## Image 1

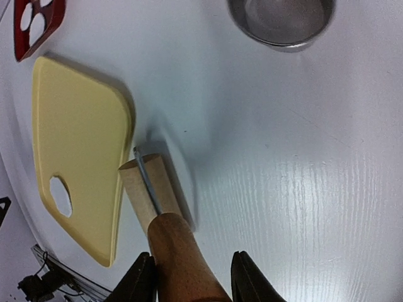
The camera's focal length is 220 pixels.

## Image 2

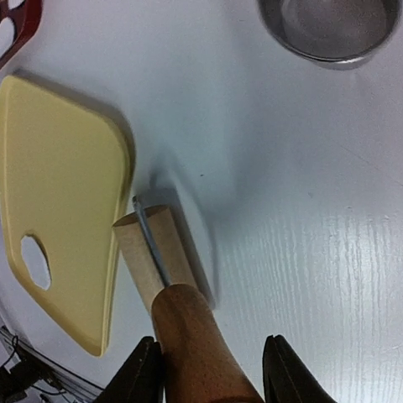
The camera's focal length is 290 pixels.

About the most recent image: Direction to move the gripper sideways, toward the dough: left.
